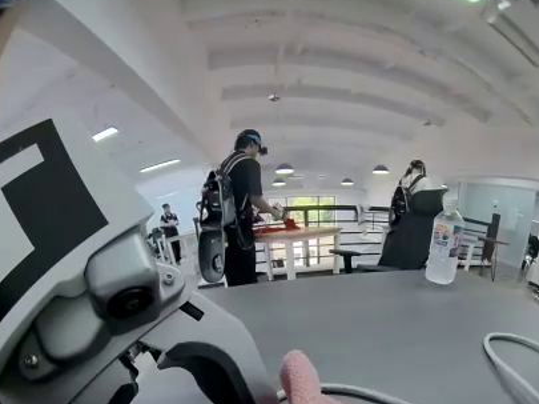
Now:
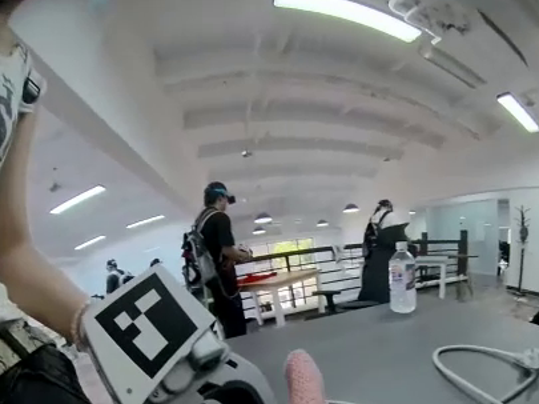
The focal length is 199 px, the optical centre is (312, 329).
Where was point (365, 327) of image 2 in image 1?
[394, 291]
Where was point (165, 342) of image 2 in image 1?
[29, 247]
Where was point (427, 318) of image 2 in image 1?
[466, 294]
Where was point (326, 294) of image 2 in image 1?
[344, 254]
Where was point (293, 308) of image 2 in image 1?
[306, 267]
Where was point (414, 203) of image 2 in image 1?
[448, 175]
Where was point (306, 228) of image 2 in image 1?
[330, 185]
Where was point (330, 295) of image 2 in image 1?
[349, 256]
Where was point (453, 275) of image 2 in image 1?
[477, 258]
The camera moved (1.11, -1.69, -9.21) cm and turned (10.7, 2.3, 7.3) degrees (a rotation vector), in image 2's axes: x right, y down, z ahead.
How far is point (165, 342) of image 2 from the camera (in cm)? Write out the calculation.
Same point in image 1: (29, 247)
Lens distortion: too large to triangulate
Depth ≈ 11.6 cm
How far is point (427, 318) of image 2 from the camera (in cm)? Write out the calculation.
Same point in image 1: (466, 294)
Lens distortion: too large to triangulate
Depth ≈ 50.5 cm
